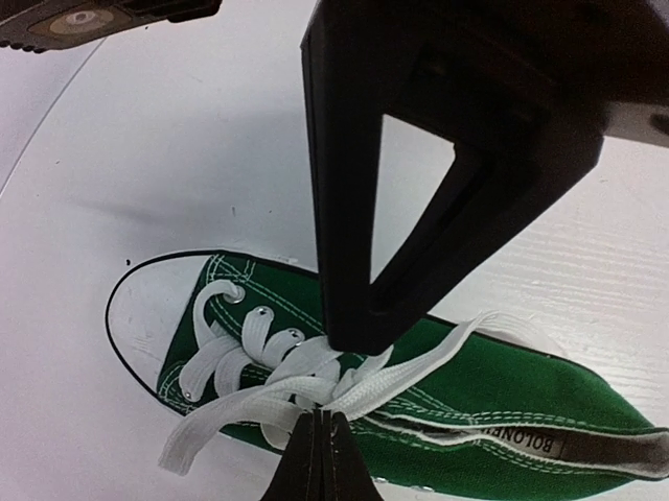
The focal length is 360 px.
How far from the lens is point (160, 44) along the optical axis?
32.4 centimetres

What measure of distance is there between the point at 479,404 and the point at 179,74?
33.9cm

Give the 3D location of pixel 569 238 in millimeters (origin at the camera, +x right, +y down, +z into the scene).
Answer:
(138, -3, 170)

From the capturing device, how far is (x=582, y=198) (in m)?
0.18

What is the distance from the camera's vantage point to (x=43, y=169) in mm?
283

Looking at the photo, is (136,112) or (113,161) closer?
(113,161)

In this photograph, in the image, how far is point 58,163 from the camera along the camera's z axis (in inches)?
10.99

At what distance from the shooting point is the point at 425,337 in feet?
0.43

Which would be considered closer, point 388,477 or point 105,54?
point 388,477

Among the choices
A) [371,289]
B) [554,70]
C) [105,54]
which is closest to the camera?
[554,70]

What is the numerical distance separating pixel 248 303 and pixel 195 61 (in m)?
0.26

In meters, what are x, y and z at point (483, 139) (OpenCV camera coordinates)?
(0.031, -0.021, 0.063)

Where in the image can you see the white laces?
[261,365]

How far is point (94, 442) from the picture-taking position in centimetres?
16.9

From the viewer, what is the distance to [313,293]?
0.498ft

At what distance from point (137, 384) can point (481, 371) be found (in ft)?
0.60

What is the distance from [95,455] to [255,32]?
1.201 feet

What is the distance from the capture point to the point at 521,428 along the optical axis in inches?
3.81
